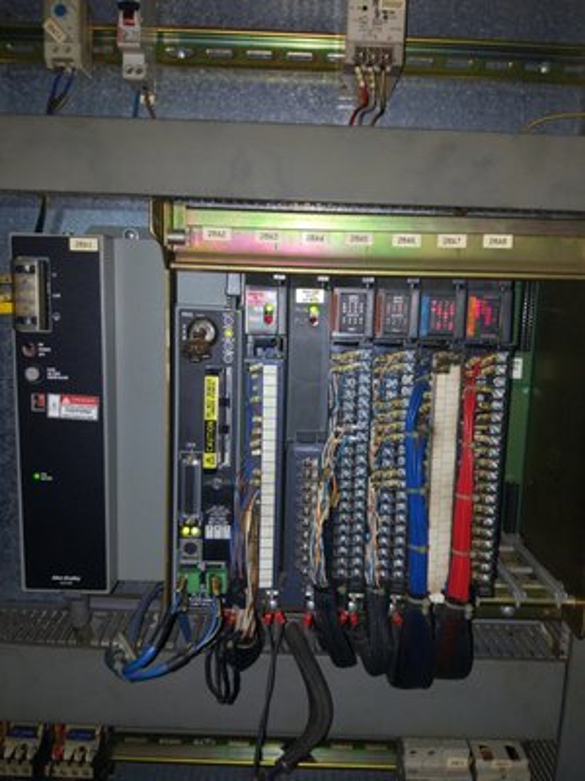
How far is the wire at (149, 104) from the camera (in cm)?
53.0
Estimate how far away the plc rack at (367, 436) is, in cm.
52.9
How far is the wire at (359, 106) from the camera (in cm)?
52.0
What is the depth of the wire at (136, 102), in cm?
53.0
